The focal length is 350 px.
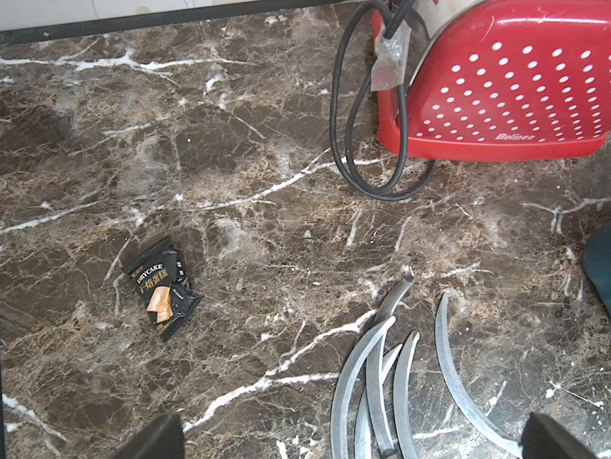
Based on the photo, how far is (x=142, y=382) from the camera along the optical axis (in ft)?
1.12

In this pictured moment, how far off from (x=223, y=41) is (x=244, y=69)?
1.70 inches

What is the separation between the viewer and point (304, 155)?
0.40 meters

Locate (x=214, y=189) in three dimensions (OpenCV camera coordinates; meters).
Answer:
(-0.094, -0.040, 0.388)

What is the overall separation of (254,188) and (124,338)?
0.601 ft

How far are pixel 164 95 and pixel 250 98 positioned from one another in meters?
0.09

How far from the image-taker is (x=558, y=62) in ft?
0.80

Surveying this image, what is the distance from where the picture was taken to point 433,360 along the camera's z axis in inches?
13.32

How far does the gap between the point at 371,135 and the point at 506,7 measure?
194 millimetres

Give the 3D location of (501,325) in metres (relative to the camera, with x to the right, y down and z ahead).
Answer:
(0.212, 0.098, 0.345)

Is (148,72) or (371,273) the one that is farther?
(148,72)

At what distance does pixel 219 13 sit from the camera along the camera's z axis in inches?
17.64

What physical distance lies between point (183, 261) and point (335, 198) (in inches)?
6.61

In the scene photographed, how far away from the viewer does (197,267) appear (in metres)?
0.37

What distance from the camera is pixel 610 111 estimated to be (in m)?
0.30

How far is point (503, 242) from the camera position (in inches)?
14.48

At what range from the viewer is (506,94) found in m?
0.28

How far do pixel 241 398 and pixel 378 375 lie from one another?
0.13 meters

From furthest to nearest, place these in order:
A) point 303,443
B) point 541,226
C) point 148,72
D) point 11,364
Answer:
point 148,72 → point 541,226 → point 11,364 → point 303,443

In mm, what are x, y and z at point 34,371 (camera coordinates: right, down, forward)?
(-240, 120, 347)

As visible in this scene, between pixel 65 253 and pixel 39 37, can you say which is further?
pixel 39 37

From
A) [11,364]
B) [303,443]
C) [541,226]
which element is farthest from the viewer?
[541,226]

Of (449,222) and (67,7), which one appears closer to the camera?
(449,222)
